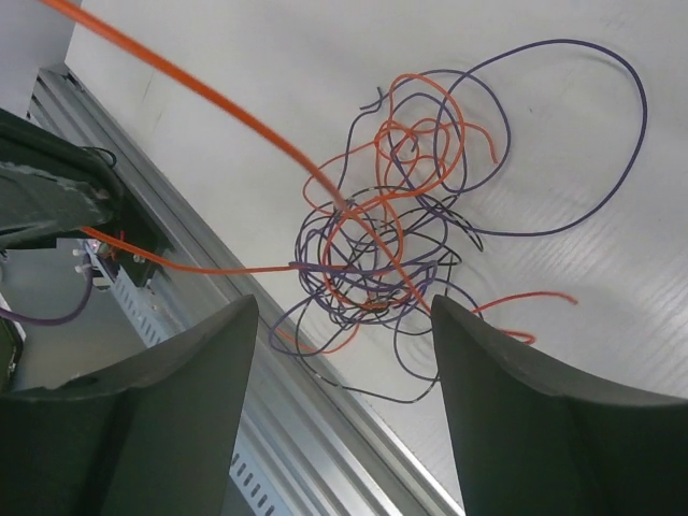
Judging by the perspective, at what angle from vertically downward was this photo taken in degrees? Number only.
32
